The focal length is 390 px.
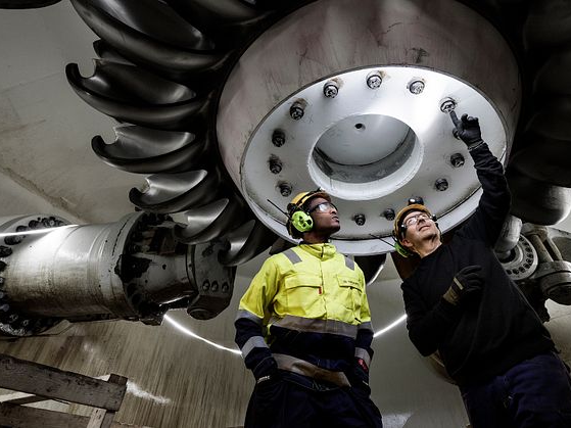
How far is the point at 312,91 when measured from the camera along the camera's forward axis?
1.31 metres

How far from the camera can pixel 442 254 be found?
4.53 ft

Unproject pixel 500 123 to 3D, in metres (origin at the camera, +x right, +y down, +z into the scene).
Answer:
(0.78, -0.33, 1.38)

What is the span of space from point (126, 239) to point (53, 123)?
38.8 inches

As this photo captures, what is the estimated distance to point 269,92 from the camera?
3.76 feet

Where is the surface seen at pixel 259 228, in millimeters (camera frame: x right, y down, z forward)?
(-117, 68, 1856)

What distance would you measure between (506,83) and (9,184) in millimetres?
2494

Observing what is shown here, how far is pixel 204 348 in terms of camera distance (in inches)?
115

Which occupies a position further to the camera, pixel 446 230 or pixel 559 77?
pixel 446 230

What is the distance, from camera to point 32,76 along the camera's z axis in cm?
206

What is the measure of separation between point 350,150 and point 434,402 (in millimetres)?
2061

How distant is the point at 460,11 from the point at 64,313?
6.55 feet

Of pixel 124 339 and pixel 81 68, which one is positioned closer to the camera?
pixel 81 68

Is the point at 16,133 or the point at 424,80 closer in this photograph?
the point at 424,80

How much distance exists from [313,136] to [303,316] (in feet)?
2.03

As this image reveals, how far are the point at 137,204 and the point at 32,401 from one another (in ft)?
4.16

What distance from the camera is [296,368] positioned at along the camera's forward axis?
122cm

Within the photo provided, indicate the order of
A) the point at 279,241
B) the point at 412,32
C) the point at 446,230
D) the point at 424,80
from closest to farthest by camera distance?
1. the point at 412,32
2. the point at 424,80
3. the point at 446,230
4. the point at 279,241

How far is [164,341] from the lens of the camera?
2.71m

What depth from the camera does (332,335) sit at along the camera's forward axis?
4.24 ft

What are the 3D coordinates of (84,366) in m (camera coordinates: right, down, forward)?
(-1.16, 0.88, 2.34)

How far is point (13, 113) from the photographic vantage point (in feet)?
6.95

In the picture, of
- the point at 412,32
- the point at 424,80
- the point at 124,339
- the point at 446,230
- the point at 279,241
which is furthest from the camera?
the point at 124,339
